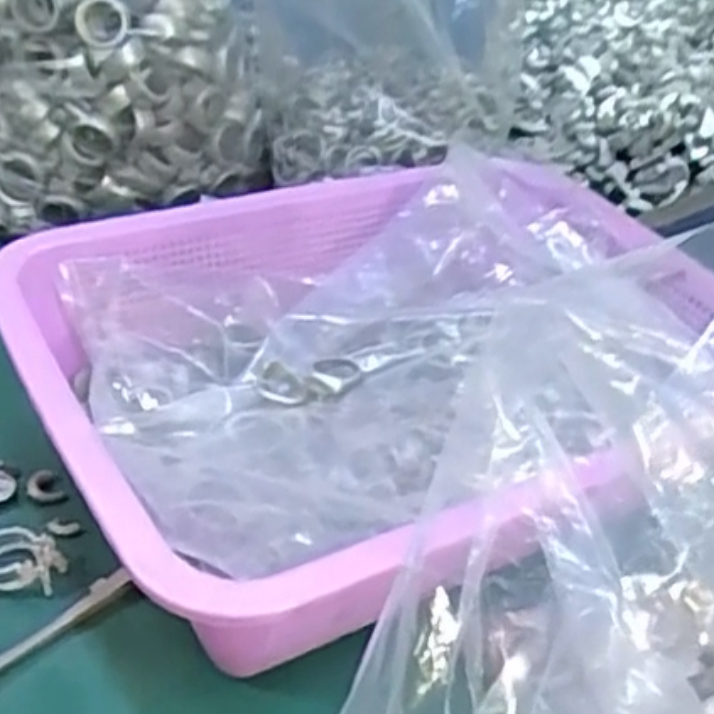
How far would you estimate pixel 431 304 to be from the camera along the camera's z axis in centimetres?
45.3

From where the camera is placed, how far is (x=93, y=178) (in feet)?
1.762

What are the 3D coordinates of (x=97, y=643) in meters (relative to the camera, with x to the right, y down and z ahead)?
(-0.094, 0.103, 0.351)

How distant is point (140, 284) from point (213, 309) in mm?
33

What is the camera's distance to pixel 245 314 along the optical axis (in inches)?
17.71

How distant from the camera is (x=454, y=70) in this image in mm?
597

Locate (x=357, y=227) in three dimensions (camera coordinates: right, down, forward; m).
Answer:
(0.000, -0.065, 0.486)

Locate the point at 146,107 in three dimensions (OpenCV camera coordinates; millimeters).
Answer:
(-112, -132, 521)

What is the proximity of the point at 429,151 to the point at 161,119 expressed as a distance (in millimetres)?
152

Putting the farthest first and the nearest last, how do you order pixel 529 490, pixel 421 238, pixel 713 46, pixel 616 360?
pixel 713 46, pixel 421 238, pixel 529 490, pixel 616 360

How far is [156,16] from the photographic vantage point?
20.11 inches

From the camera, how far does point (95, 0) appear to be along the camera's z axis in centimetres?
50.1

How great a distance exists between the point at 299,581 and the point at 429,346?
7.18 inches

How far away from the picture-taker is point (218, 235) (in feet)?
1.489

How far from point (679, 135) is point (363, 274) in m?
0.346

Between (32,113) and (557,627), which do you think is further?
(32,113)

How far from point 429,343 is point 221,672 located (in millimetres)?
173

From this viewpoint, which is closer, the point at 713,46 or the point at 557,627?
the point at 557,627

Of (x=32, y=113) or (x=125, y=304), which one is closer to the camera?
(x=125, y=304)

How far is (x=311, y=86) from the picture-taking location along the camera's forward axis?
0.582m

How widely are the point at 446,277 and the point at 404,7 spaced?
228 mm

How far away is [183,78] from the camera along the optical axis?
523 millimetres

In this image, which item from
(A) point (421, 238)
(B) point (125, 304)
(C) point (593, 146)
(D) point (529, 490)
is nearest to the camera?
(D) point (529, 490)
